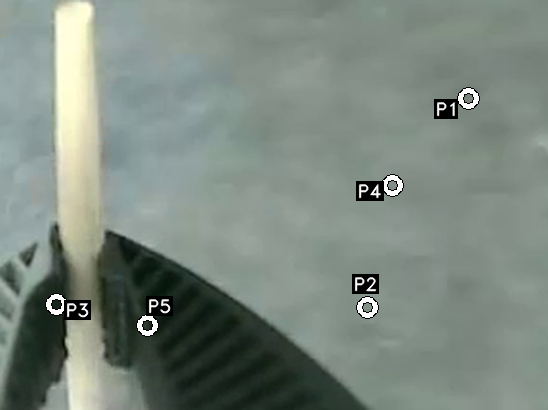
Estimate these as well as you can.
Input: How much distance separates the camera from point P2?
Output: 22.9 cm
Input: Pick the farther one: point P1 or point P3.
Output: Point P1
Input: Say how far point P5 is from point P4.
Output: 12.3 cm
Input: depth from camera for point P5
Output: 10.6 cm
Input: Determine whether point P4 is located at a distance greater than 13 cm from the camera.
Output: Yep
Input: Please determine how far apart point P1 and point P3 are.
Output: 13.1 cm
